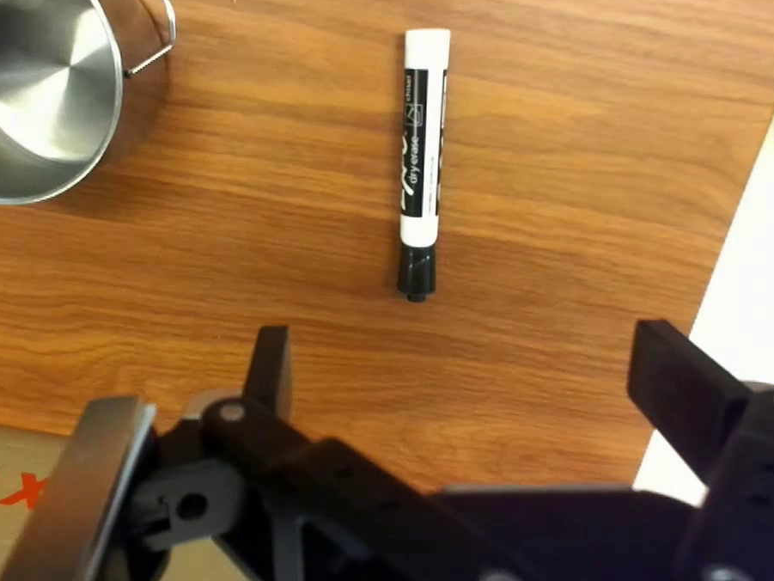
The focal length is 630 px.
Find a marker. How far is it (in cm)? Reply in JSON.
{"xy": [424, 40], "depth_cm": 26.6}
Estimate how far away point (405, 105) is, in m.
0.278
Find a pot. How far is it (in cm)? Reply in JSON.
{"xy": [0, 72], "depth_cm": 28.0}
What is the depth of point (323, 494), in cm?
8.8
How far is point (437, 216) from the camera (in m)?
0.293
